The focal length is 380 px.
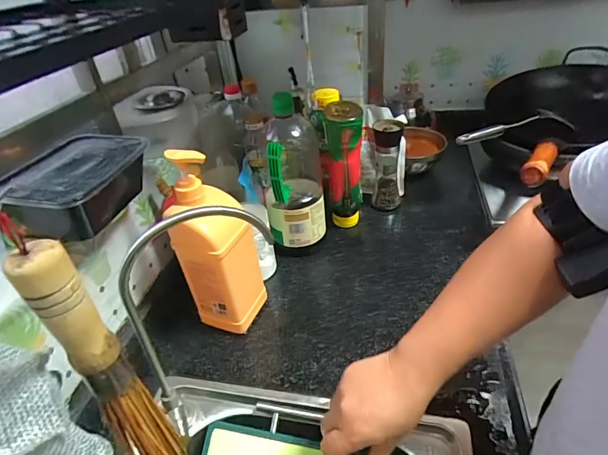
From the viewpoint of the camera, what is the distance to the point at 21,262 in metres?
0.203

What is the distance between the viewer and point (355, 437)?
1.165ft

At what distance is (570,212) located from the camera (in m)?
0.338

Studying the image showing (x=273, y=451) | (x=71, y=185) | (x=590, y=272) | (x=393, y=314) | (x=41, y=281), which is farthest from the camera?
(x=393, y=314)

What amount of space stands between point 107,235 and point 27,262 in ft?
1.152

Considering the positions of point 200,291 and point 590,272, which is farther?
point 200,291

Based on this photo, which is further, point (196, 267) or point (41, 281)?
point (196, 267)

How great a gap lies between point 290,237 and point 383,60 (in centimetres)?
64.6

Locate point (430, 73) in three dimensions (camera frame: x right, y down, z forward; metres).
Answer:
(0.338, -0.413, 1.032)

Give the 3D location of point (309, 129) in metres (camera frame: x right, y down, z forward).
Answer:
(0.009, -0.162, 0.637)

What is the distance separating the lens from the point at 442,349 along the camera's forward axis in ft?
1.177

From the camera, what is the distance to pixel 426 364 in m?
0.360

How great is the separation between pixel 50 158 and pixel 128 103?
0.196 metres

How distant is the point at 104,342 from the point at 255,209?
1.499 feet

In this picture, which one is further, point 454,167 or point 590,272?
point 454,167

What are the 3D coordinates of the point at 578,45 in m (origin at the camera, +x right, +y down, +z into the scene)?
(0.675, -0.448, 0.948)

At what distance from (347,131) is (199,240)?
0.316 meters

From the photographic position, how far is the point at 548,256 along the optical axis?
34.0 centimetres

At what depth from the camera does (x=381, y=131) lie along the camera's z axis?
2.495 ft

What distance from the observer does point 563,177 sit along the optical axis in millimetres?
353

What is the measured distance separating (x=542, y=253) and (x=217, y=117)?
0.582 metres

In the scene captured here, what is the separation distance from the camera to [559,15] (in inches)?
36.68

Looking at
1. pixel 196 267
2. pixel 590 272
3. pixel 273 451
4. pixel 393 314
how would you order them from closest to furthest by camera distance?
pixel 590 272, pixel 273 451, pixel 196 267, pixel 393 314
